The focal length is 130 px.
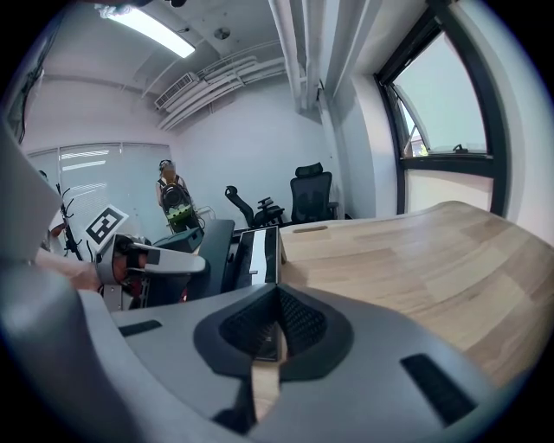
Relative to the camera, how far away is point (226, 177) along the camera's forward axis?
2.278 metres

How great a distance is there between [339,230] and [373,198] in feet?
3.357

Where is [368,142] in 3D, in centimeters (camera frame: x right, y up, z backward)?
(78.8, 67.0, -90.0)

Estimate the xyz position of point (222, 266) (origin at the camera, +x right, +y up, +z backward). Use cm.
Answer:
(-7.3, -6.4, -16.5)

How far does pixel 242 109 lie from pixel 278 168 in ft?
4.109

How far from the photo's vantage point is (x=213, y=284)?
15.0 cm

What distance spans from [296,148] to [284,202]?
906 millimetres

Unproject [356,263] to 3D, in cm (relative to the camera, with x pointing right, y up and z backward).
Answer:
(14.9, -8.2, -21.8)

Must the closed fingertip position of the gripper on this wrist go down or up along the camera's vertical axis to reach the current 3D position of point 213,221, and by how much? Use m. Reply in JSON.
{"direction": "up", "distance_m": 0.050}

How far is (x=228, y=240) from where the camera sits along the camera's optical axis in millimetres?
188

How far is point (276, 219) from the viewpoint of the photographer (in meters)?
2.120

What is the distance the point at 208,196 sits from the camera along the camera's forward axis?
2472 millimetres

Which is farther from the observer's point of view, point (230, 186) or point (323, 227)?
point (230, 186)

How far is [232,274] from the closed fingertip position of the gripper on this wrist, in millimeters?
92

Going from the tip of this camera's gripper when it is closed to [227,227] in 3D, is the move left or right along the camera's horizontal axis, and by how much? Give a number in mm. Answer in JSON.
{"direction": "left", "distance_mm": 71}

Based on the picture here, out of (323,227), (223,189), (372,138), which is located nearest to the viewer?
(323,227)

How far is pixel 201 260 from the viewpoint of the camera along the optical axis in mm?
149

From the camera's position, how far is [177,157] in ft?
7.544

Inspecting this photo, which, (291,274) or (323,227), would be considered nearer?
(291,274)

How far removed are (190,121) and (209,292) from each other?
3331 mm

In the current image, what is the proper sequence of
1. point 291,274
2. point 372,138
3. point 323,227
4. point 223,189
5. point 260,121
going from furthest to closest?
point 223,189, point 260,121, point 372,138, point 323,227, point 291,274

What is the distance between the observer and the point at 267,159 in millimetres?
2056

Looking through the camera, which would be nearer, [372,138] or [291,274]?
[291,274]

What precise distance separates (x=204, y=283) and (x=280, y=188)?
2124 millimetres

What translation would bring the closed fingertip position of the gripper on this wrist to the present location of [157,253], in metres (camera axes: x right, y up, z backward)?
(-0.129, 0.014, -0.009)

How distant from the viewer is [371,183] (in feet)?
3.400

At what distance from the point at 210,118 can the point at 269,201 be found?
1989 mm
